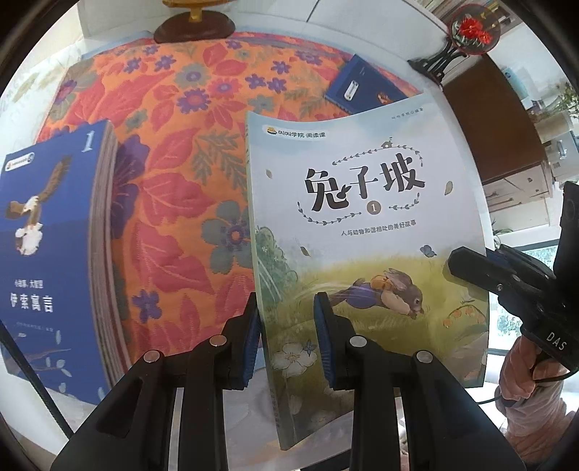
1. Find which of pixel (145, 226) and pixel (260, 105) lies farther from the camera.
Pixel (260, 105), it's more distant.
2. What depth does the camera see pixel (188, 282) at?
It's 17.4 cm away.
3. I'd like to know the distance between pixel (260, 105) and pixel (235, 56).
Roughly 10.3 cm.
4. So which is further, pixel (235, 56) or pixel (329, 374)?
Pixel (235, 56) is deeper.
